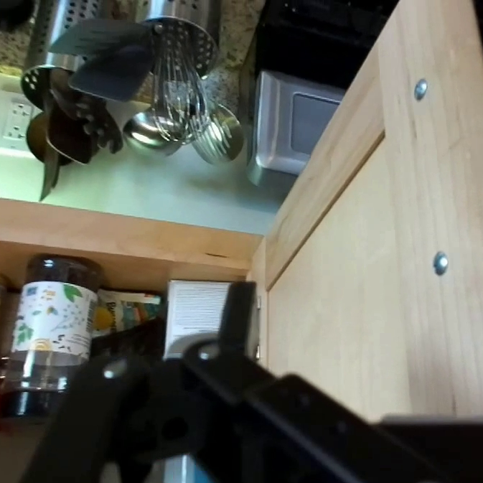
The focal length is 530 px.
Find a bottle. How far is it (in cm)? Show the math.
Pixel: (58, 298)
Edge pixels: (37, 416), (67, 257)
Size in pixels = √((67 − 37)² + (416 − 257)²) = 162 px
Physical size ≈ 14.3 cm
Distance from the camera = focal length × physical size / size in pixels = 530 × 14.3 / 162 = 46.8 cm
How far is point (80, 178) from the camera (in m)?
0.829
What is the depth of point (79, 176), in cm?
82.9
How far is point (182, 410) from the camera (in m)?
0.114
